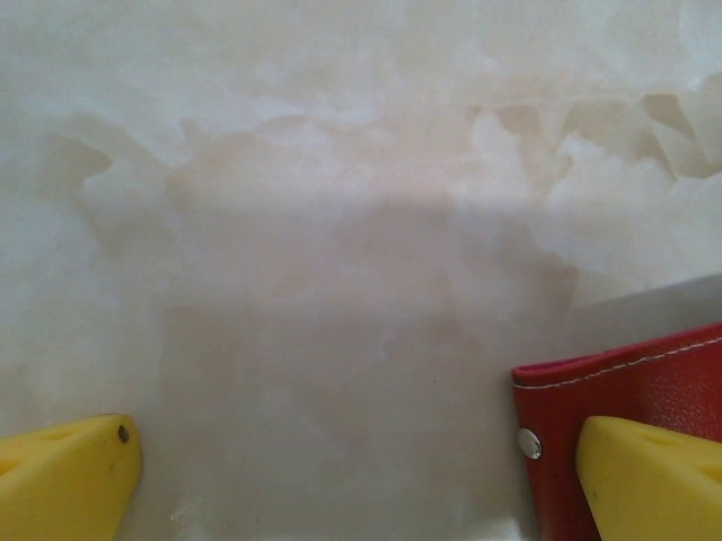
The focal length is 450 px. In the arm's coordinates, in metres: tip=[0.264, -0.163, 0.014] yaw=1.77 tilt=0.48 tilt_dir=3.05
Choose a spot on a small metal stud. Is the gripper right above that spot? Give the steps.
Small metal stud: pixel (530, 444)
Spot straight below the gripper: (354, 428)
Gap right in the picture ≈ 0.038 m
Gap up in the picture ≈ -0.003 m
Picture right, in the arm's axes = (cos(yaw), sin(yaw)) = (cos(1.77), sin(1.77)) = (-0.198, 0.980)
Picture up, in the arm's axes = (-sin(yaw), cos(yaw)) = (-0.980, -0.198)
Move = gap right × picture right + gap up × picture up = 0.038 × (-0.198, 0.980) + (-0.003) × (-0.980, -0.198) = (-0.005, 0.038) m
Target = tip + move = (0.264, -0.163) + (-0.005, 0.038) = (0.259, -0.125) m
Distance to move = √((-0.005)² + 0.038²) = 0.038 m
Lined up (within 0.02 m)? 0.038 ≥ 0.02, so no
